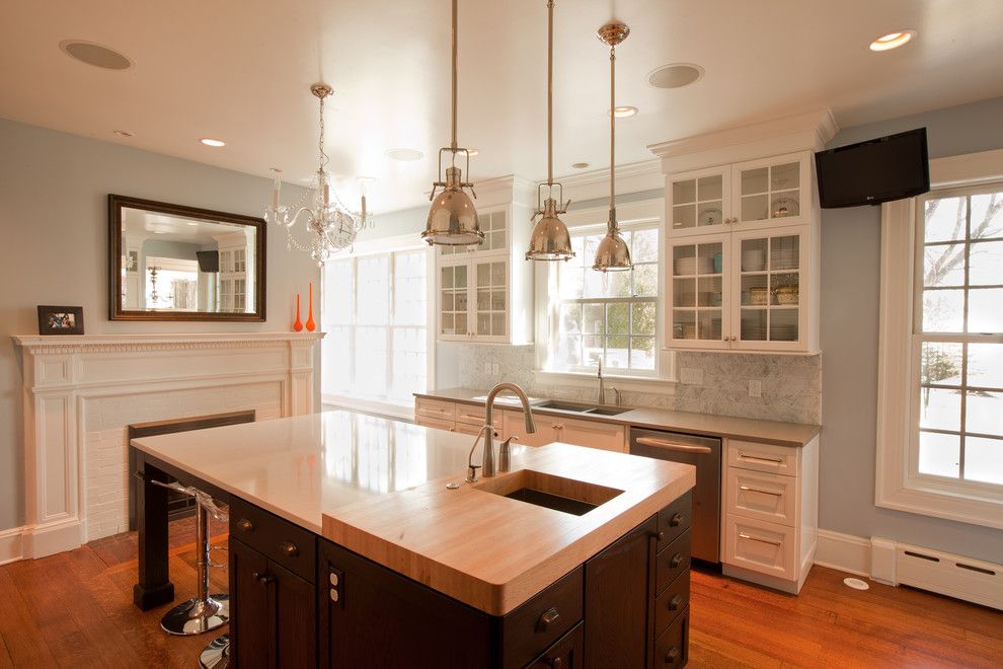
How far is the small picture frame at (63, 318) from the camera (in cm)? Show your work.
Edge pixels: (37, 320), (84, 320)
Physical span ≈ 29.0 cm
Span in pixels = 84 - 37 = 47 px
Focal length ≈ 550 px
Distance = focal length * physical span / span in pixels = 550 * 29.0 / 47 = 339.4 cm
